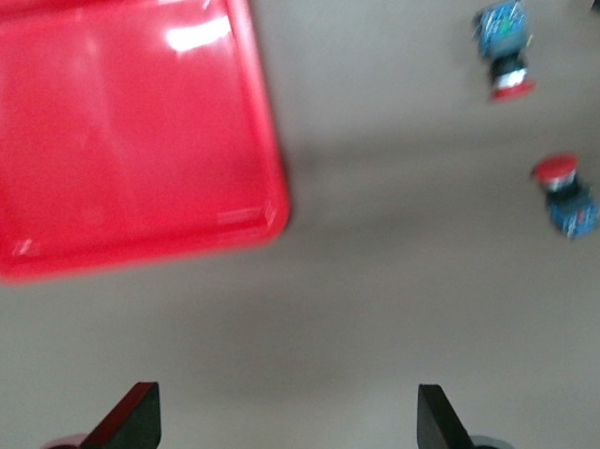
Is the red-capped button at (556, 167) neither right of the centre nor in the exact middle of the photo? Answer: No
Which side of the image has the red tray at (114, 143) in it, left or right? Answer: Left
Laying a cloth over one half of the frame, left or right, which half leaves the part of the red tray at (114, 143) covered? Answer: Left
